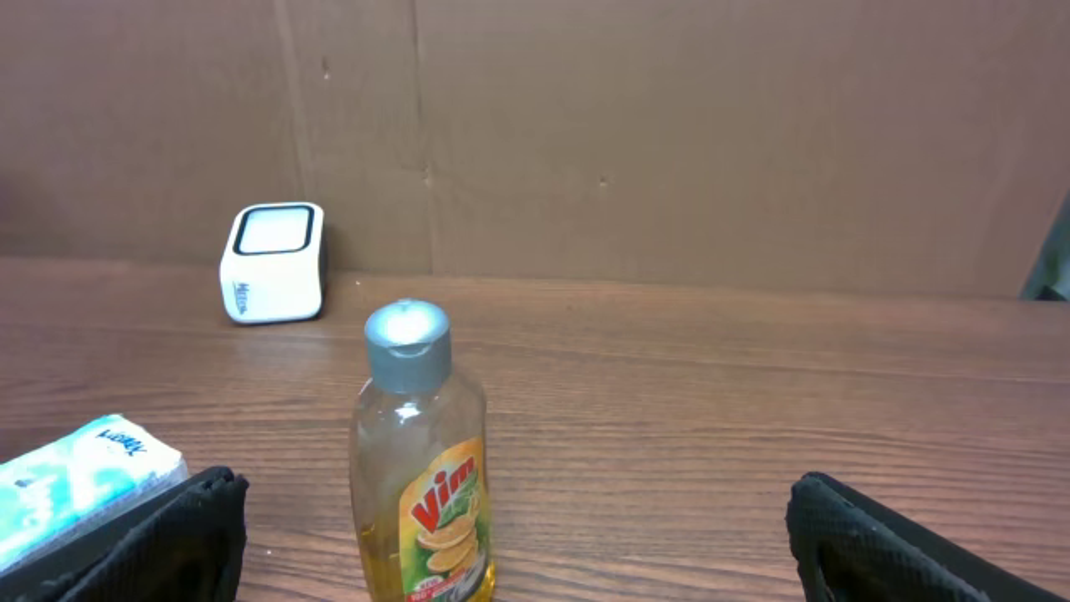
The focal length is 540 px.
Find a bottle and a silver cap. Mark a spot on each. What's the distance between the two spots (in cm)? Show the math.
Bottle: at (418, 459), depth ≈ 20.5 cm
Silver cap: at (407, 328), depth ≈ 19.4 cm
Gap in the image plane ≈ 5.0 cm
Depth gap = 20.5 − 19.4 = 1.1 cm
Straight-line distance = √(gap in the image plane² + depth gap²) = √(5.0² + 1.1²) = 5.1 cm
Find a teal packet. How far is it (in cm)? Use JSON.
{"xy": [106, 469], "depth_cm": 20.1}
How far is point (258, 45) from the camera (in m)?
0.556
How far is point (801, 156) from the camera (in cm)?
55.1
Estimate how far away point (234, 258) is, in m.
0.513
